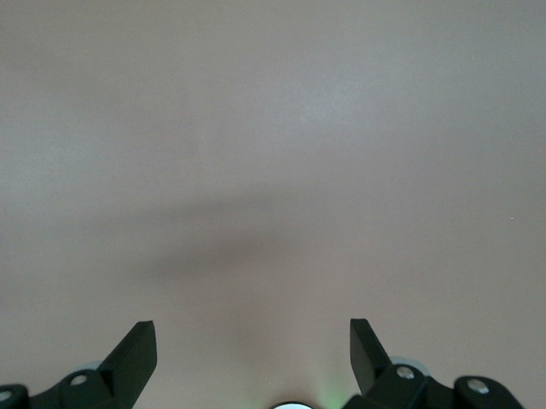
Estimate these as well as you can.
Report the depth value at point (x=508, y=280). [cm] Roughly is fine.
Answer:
65 centimetres.
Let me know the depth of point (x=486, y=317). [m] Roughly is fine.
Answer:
0.67 metres.
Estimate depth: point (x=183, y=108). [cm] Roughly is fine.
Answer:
61 centimetres.
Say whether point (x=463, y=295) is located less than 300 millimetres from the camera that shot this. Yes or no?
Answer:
No.
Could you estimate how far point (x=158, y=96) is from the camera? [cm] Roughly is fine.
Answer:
60 centimetres.
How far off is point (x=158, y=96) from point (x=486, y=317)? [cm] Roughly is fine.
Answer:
78 centimetres.
